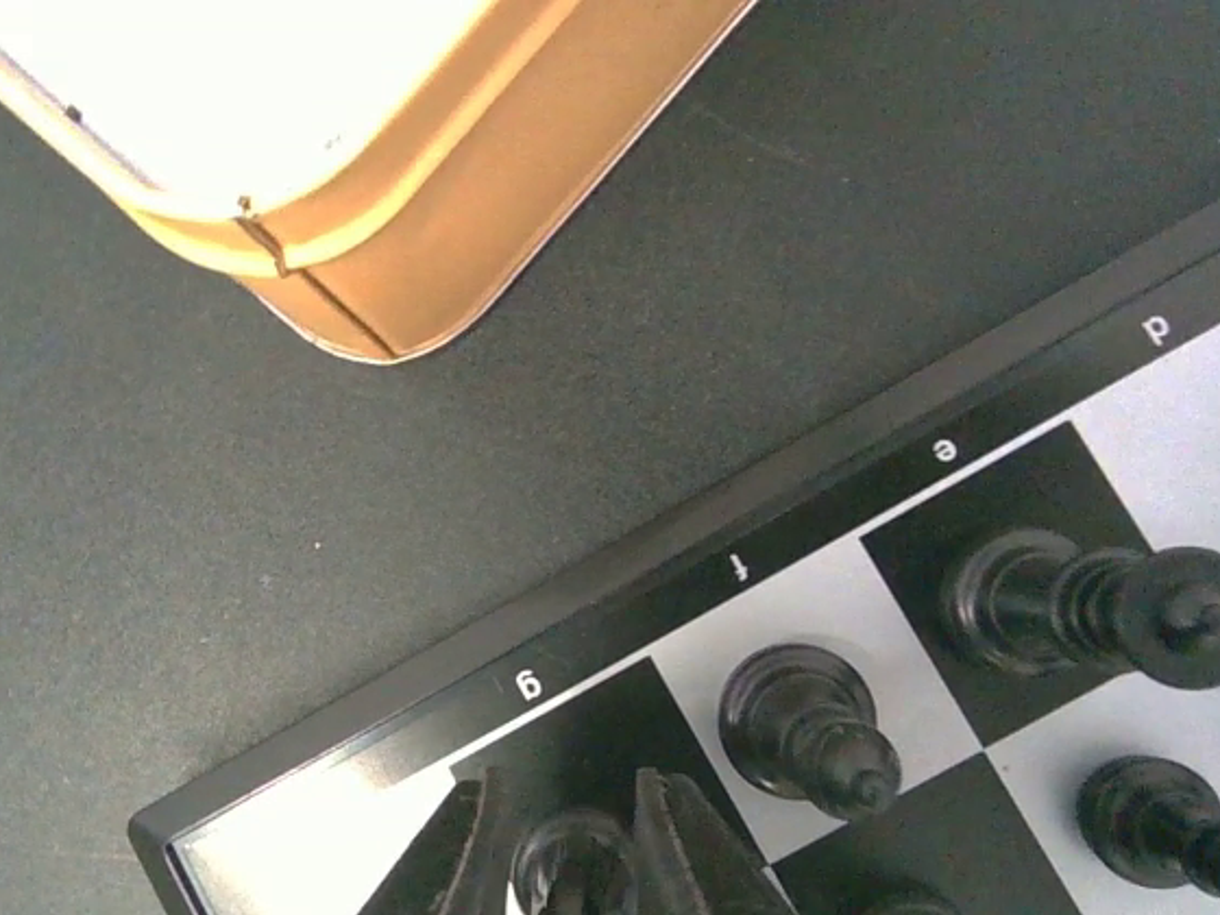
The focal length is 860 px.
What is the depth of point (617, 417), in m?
0.132
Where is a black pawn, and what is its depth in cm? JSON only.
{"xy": [800, 735], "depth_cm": 9.0}
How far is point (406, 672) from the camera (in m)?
0.118
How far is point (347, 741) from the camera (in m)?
0.117
